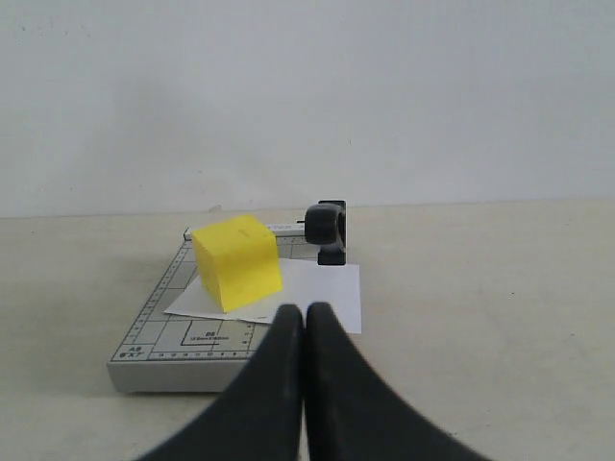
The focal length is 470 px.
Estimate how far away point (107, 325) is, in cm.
50.0
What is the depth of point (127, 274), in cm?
59.2
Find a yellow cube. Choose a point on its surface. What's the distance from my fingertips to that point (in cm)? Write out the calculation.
Where the fingertips would meet: pixel (304, 336), depth ≈ 12.0 cm
Yellow cube: pixel (235, 250), depth ≈ 42.0 cm
Forward = object depth - fingertip depth = 42.0 - 12.0 = 30.0 cm
Right of the fingertips ≈ -6.2 cm
Down from the fingertips ≈ 0.3 cm
Distance = sqrt(forward^2 + right^2 + down^2) = sqrt(30.0^2 + (-6.2)^2 + 0.3^2) = 30.6 cm
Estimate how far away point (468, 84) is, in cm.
62.2
